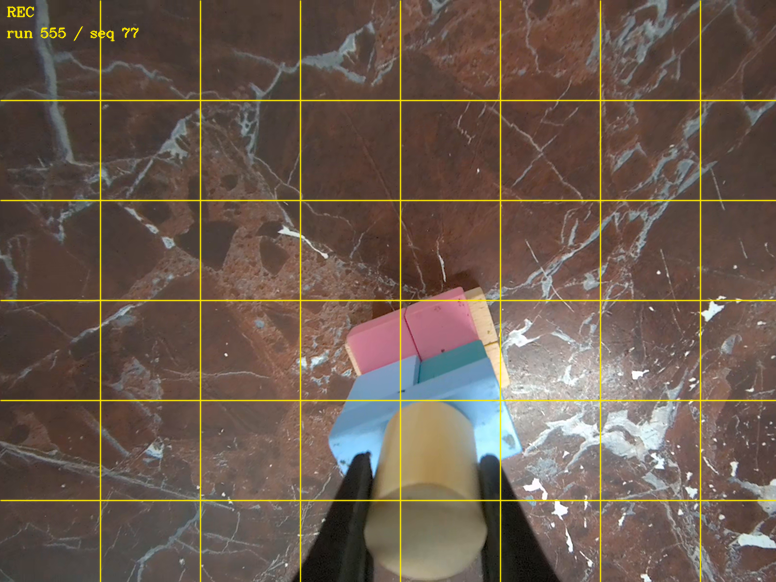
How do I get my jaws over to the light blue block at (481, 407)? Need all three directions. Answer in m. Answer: 0.016m right, 0.008m up and 0.018m forward, relative to the hand.
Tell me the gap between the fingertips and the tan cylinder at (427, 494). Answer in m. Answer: My estimate: 0.019m.
